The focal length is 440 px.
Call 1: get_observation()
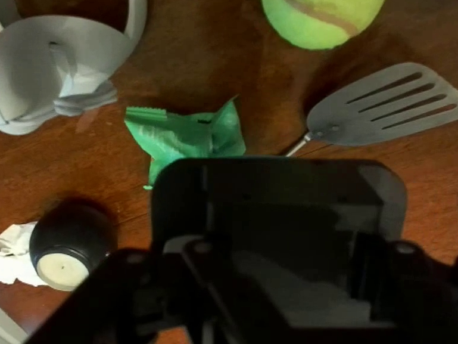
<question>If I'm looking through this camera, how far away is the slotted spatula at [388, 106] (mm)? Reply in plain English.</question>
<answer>276 millimetres, roughly.</answer>
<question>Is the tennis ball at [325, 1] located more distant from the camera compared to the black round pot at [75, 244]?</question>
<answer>No.</answer>
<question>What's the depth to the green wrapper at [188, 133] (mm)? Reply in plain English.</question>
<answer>290 millimetres from the camera.</answer>
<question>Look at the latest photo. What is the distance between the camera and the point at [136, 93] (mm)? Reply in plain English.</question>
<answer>That's 307 millimetres.</answer>
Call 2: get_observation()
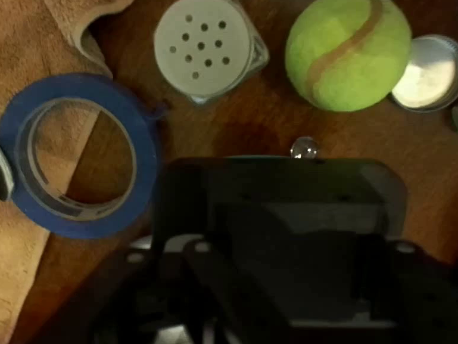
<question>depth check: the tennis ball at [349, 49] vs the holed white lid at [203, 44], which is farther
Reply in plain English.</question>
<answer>The tennis ball is farther.</answer>
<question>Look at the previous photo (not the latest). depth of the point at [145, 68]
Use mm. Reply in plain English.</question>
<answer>Maybe 296 millimetres.</answer>
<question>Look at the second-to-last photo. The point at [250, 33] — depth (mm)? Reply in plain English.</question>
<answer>That's 284 millimetres.</answer>
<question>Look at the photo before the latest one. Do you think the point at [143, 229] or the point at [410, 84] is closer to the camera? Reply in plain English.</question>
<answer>That would be the point at [410, 84].</answer>
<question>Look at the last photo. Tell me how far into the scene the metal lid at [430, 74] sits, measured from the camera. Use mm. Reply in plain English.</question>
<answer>The camera is 271 millimetres from the metal lid at [430, 74].</answer>
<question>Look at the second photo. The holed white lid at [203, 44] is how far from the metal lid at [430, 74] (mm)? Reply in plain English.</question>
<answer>Straight line: 159 millimetres.</answer>
